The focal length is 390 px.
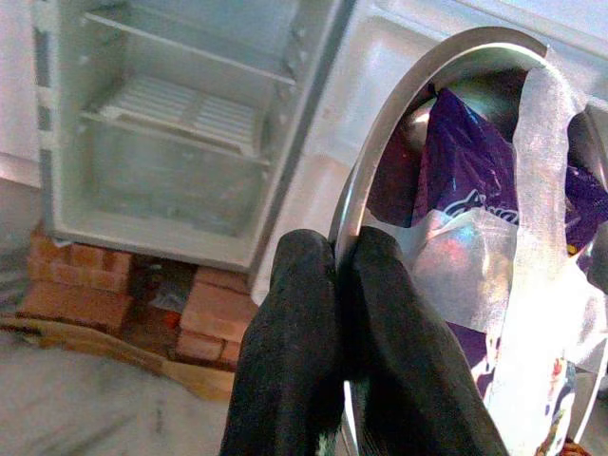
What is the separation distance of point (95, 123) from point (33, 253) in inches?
12.92

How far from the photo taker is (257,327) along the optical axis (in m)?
0.067

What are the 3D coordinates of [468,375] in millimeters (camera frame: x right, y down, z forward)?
(26, 24, 61)

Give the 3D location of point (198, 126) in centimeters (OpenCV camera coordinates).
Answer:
(-21.0, -19.3, 76.9)

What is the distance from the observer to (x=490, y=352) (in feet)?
0.398

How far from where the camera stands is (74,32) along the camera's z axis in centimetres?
58.4

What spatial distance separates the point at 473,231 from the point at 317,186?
50.9 centimetres

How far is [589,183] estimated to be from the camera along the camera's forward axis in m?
0.150

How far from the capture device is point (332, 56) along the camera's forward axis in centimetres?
55.2

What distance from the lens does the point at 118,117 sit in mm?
728

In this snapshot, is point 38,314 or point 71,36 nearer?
point 71,36

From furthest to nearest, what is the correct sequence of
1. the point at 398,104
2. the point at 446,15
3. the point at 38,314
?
1. the point at 38,314
2. the point at 446,15
3. the point at 398,104

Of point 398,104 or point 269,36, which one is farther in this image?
point 269,36

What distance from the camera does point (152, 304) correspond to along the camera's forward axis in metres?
0.964

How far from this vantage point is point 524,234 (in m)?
0.127

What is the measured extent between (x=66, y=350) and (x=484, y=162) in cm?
95.7

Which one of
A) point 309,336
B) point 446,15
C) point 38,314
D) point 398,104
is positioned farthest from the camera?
point 38,314

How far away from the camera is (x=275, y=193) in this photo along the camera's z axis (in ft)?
2.433

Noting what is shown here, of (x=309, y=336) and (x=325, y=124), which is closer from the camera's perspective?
(x=309, y=336)

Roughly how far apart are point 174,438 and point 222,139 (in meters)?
0.607

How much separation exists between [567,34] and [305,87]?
0.356m

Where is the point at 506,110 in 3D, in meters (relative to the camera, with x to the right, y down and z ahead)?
(0.080, -0.044, 0.149)

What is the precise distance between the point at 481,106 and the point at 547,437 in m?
0.127
